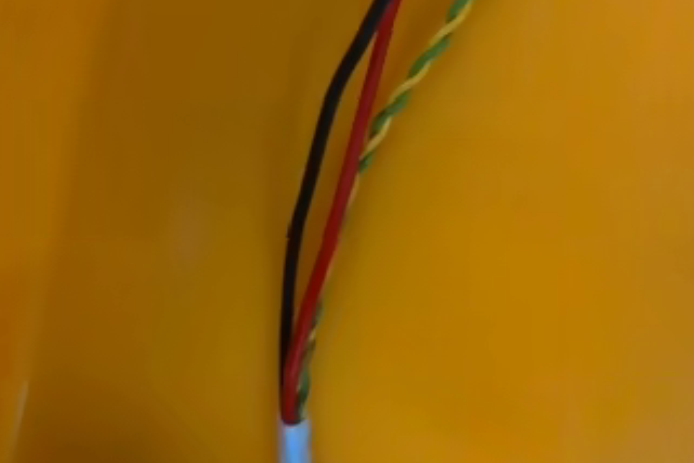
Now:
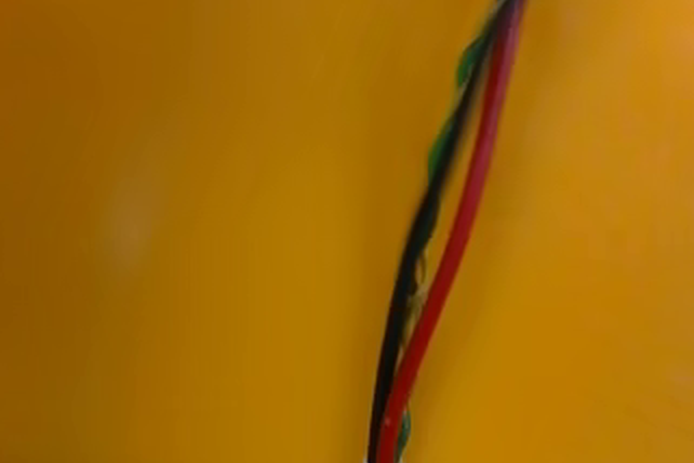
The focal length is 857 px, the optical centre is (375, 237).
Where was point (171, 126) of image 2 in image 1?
[229, 169]
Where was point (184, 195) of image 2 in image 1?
[240, 220]
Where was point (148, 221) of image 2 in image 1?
[213, 241]
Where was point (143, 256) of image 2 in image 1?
[210, 267]
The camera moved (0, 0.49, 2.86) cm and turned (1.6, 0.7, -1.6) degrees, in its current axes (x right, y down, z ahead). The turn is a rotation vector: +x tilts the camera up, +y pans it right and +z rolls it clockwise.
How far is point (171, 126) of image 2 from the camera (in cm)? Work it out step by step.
Same point in image 1: (229, 169)
Lens distortion: small
Corrected for the turn = (229, 169) rotated by (-1.6, -0.7, 1.6) degrees = (220, 189)
Parallax in y = 189 - 126 = 63 px
Pixels from centre = 189 - 237 = -48 px
Depth = (focal length × move down - pixels from centre × move ahead) / parallax = (857 × 0.49 - (-48) × 2.86) / 63 = (419.93 - (-137.28)) / 63 = 557.21 / 63 = 8.8 cm
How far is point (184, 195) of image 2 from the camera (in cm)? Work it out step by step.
Same point in image 1: (240, 220)
Lens distortion: small
Corrected for the turn = (240, 220) rotated by (-1.6, -0.7, 1.6) degrees = (229, 240)
Parallax in x = 229 - 184 = 45 px
Pixels from centre = 229 - 375 = -146 px
Depth = (focal length × move right - pixels from centre × move ahead) / parallax = (857 × 0 - (-146) × 2.86) / 45 = (0 - (-417.56)) / 45 = 417.56 / 45 = 9.3 cm
